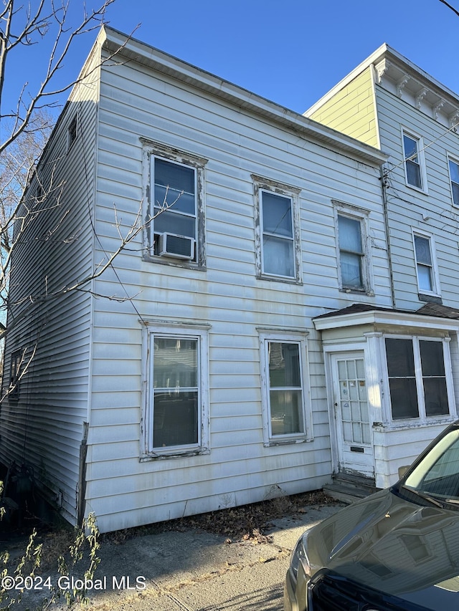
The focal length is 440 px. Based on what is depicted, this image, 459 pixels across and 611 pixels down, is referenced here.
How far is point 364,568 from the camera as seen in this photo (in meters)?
2.34

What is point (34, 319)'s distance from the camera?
995cm

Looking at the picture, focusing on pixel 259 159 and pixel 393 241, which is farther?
pixel 393 241

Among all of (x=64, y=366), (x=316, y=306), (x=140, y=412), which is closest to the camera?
(x=140, y=412)

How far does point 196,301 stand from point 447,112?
11309mm

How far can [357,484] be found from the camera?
7.51 m

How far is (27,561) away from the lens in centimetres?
481

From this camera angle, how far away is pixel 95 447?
5.73m

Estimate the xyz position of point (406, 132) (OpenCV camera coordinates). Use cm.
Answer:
(490, -479, 1216)

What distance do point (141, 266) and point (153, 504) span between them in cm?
338

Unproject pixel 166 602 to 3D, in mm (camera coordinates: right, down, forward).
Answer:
(-571, 2671, 3945)

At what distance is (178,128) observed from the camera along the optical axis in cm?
739

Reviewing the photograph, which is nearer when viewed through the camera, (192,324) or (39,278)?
(192,324)

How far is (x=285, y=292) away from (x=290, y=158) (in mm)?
2856

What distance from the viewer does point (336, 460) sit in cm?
809

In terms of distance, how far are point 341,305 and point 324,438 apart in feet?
8.83

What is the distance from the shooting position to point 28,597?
13.3ft

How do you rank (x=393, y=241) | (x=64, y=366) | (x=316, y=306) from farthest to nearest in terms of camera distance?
(x=393, y=241)
(x=316, y=306)
(x=64, y=366)

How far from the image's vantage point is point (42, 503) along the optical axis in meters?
7.58

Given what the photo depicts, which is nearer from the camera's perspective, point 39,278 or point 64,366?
point 64,366

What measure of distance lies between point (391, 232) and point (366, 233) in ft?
3.54

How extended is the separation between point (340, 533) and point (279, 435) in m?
4.78

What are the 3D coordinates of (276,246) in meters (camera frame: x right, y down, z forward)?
(0.90, -1.14, 8.42)
